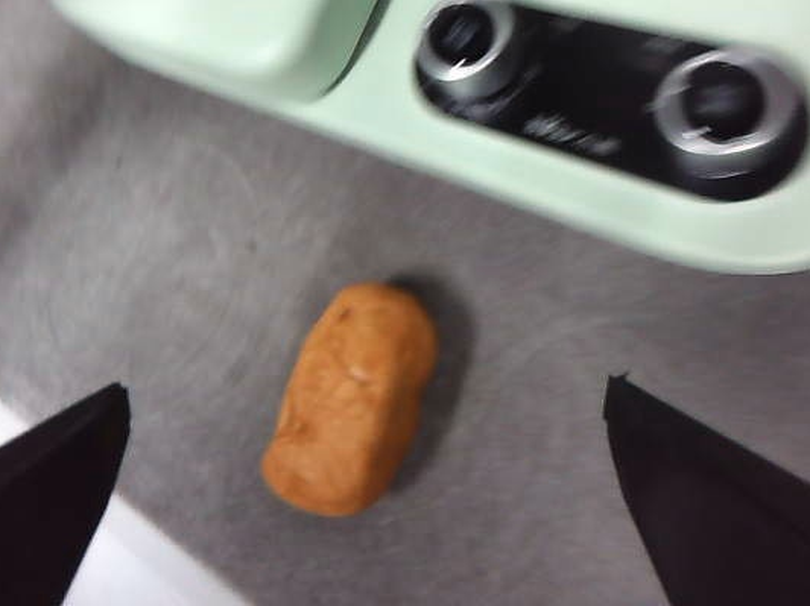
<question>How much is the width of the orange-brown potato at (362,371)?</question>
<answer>Around 5.3 cm.</answer>
